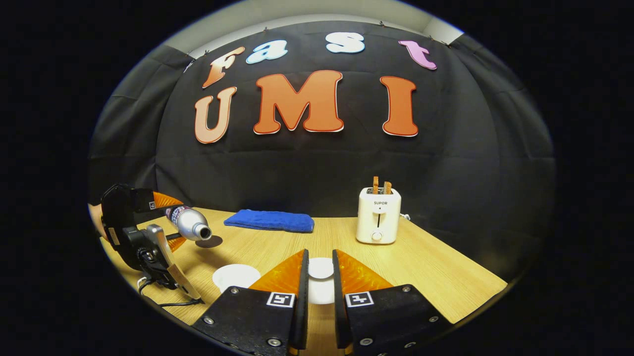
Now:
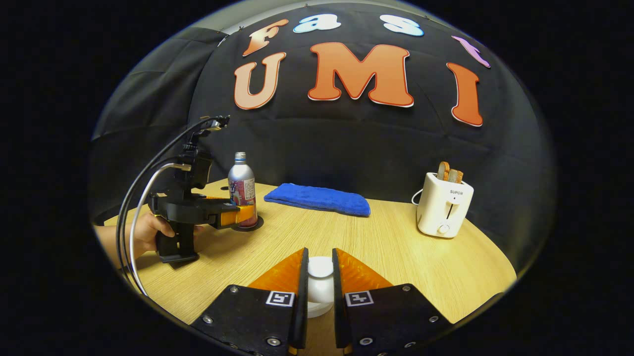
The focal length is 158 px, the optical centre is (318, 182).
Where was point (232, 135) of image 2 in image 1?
[194, 167]
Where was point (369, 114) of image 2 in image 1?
[306, 142]
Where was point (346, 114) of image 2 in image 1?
[286, 144]
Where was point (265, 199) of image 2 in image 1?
[225, 223]
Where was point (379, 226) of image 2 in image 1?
[320, 239]
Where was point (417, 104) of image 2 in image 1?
[347, 127]
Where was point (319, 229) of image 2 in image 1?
[267, 245]
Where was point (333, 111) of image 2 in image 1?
[275, 142]
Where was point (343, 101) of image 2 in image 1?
[283, 132]
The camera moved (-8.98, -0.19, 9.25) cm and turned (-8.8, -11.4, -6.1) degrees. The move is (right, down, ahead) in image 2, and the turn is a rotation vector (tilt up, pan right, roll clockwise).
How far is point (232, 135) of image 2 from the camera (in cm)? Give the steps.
In image 1: (194, 167)
Lens distortion: too large to triangulate
Depth ≈ 74.7 cm
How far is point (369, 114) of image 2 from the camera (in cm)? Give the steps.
In image 1: (306, 142)
Lens distortion: too large to triangulate
Depth ≈ 50.5 cm
